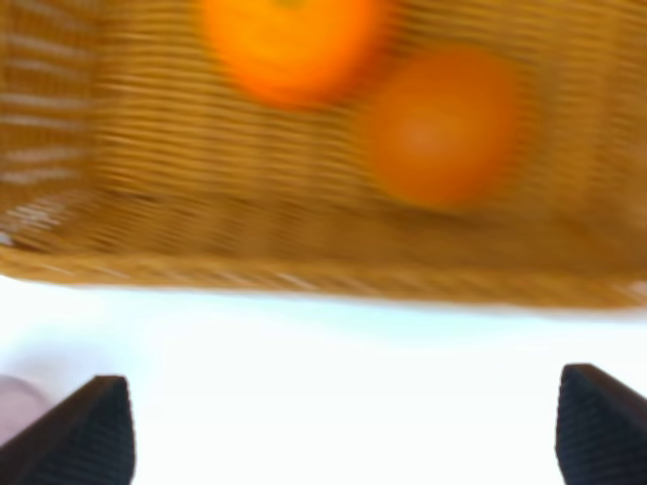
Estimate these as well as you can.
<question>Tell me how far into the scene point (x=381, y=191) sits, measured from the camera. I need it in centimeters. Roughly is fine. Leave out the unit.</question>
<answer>29</answer>
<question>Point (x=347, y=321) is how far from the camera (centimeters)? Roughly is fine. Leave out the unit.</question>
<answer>30</answer>
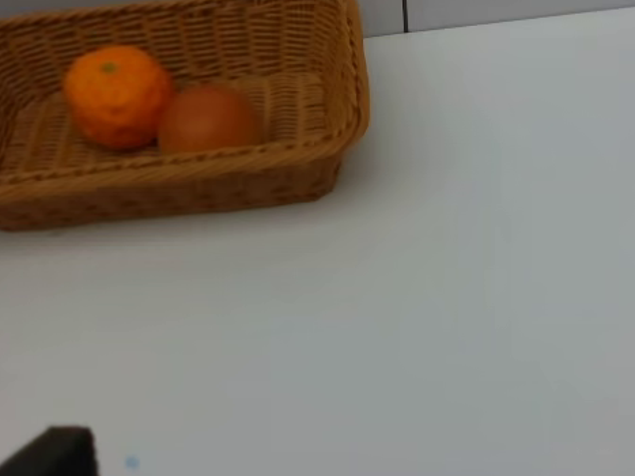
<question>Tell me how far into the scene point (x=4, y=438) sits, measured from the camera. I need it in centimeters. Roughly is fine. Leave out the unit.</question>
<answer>45</answer>
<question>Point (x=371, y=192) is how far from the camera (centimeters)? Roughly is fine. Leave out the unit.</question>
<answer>55</answer>
